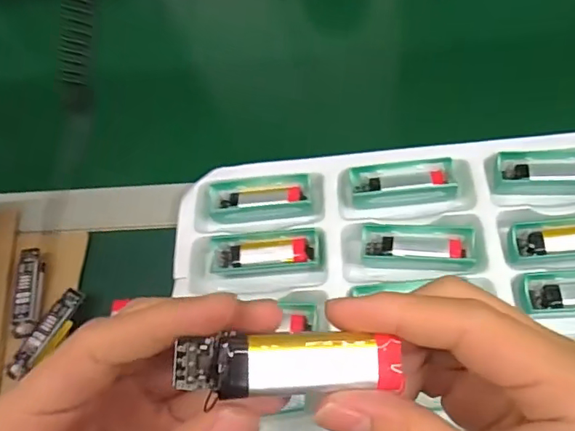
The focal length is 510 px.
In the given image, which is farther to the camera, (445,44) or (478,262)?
(445,44)

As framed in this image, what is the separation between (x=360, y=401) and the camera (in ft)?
0.491

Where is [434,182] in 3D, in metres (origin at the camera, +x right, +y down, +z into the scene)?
(0.111, -0.025, 0.379)

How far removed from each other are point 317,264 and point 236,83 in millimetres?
787

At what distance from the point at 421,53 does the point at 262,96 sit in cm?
37.1

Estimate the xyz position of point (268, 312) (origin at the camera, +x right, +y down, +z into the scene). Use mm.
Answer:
(-6, 31, 166)

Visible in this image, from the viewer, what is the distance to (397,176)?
1.274ft

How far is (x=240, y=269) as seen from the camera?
1.250 ft

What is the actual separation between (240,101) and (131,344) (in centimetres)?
99.0

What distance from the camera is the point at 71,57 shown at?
191 mm

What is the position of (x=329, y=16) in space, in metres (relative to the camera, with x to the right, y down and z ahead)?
(0.097, -0.453, 1.168)

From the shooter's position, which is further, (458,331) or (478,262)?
(478,262)

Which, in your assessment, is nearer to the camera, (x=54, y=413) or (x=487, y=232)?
(x=54, y=413)

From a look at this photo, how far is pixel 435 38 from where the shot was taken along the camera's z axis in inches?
43.81

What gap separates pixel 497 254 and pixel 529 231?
3.1cm

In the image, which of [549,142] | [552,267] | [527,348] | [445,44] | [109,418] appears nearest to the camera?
[527,348]

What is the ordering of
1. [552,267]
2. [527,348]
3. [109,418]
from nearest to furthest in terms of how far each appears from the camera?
1. [527,348]
2. [109,418]
3. [552,267]

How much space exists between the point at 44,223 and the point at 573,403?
44.4cm

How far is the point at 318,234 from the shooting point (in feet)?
1.235

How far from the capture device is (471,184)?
37.9cm

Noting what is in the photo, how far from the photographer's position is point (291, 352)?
15.2 centimetres
